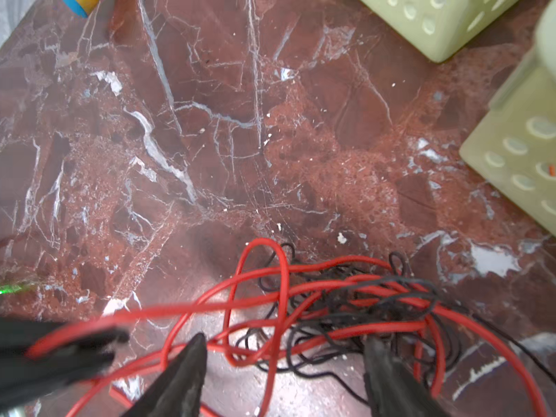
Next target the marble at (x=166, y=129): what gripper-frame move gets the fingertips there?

99 millimetres to the left, then 54 millimetres up, then 154 millimetres forward

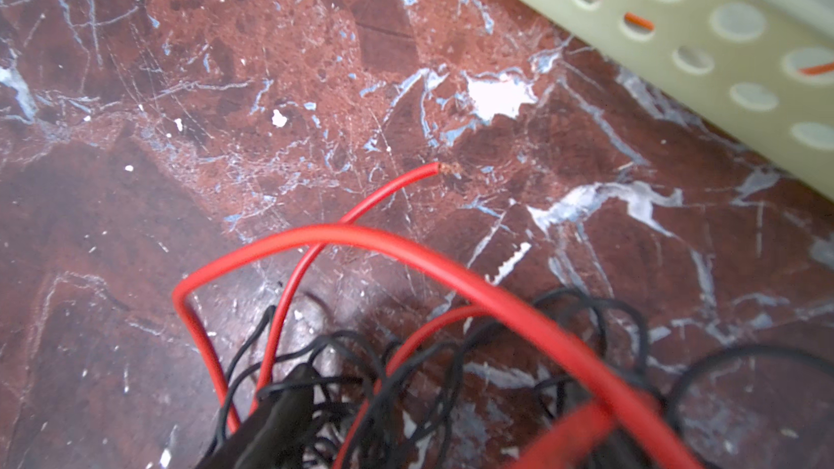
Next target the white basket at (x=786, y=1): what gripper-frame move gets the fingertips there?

57 millimetres to the right, then 87 millimetres up, then 1 millimetre back

